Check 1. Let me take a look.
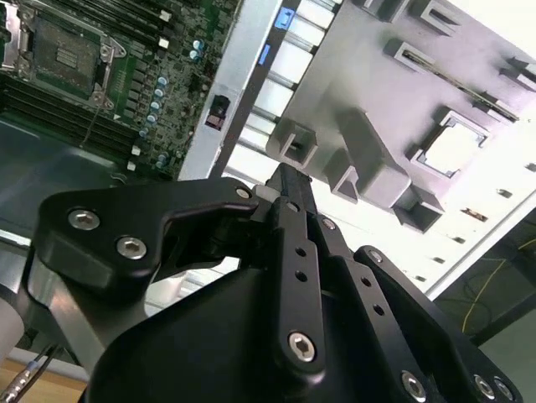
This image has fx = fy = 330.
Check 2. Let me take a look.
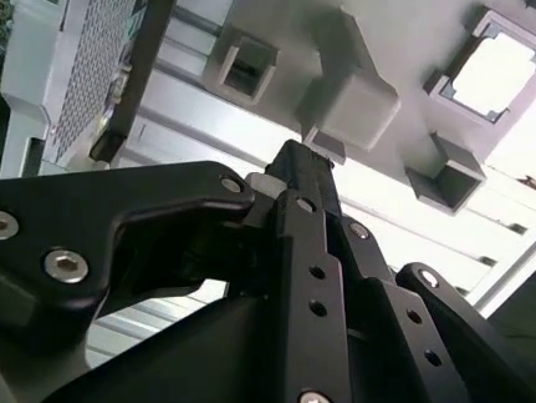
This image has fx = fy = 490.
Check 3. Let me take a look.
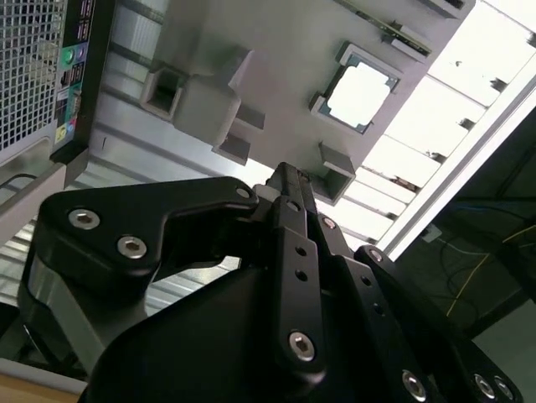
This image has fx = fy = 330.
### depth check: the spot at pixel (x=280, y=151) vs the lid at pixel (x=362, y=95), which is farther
The spot at pixel (x=280, y=151) is further away.

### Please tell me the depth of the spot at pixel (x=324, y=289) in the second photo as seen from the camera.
3.5 inches, roughly.

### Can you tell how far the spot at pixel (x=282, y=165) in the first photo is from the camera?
Estimated at 6.4 inches.

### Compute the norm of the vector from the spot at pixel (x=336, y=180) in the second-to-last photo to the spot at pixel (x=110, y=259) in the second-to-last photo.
The distance is about 12.9 inches.

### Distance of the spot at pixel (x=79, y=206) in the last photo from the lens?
2.9 inches, roughly.

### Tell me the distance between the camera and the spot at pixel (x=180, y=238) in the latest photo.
Its depth is about 3.8 inches.

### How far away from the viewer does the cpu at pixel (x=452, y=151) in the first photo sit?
13.7 inches.

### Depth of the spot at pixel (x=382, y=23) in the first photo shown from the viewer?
11.9 inches.

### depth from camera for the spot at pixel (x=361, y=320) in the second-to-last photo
Estimated at 3.9 inches.

